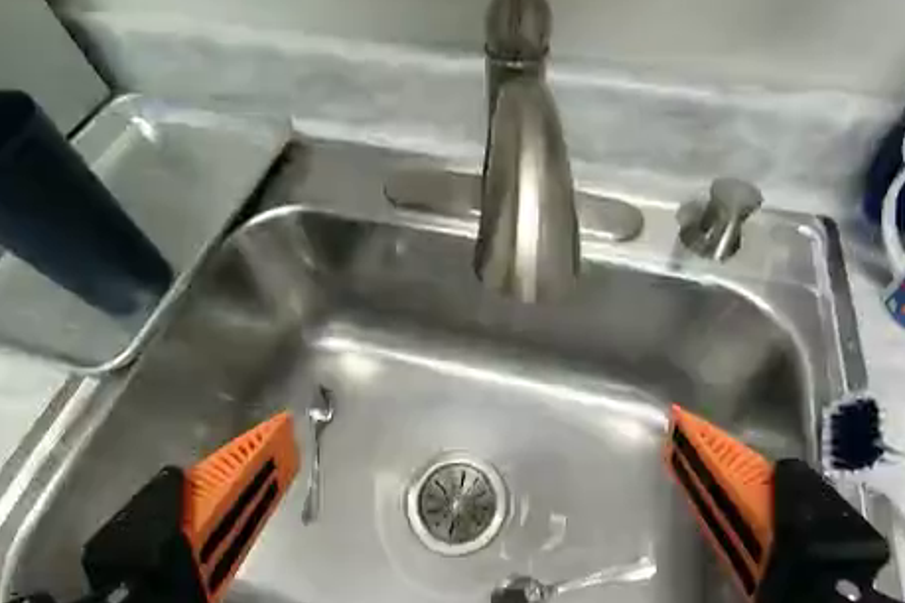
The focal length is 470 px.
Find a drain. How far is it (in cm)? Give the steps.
Position in the image: (456, 501)
Edges: (422, 540), (492, 470)
Size in the image = sqrt((492 - 422)**2 + (540 - 470)**2) = 99 px
Actual size ~ 10.9 cm
Distance from the camera = focal length * actual size / size in the image = 470 * 10.9 / 99 = 51.7 cm
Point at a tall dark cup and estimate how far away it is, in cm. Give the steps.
Position in the image: (89, 237)
Edges: (11, 250), (78, 158)
Size in the image = sqrt((78 - 11)**2 + (250 - 158)**2) = 114 px
Actual size ~ 8.0 cm
Distance from the camera = focal length * actual size / size in the image = 470 * 8.0 / 114 = 33.0 cm
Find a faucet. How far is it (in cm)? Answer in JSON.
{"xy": [527, 257], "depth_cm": 21.5}
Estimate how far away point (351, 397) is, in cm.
60.4
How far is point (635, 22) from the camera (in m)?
0.406
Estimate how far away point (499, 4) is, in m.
0.311
